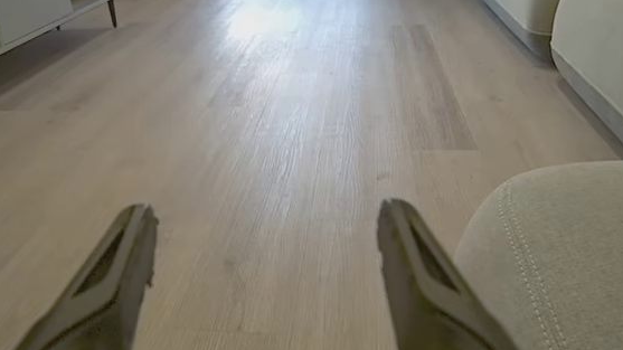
Operator: Of the spot at [298, 332] and the spot at [572, 181], which is a longer way from the camera?
Robot: the spot at [298, 332]
Operator: Does the spot at [45, 157] lie beyond 2.2 m of the camera?
Robot: no
Operator: Please report the distance between the lens and the spot at [534, 82]. A rough figure will do.
Robot: 1.63 m
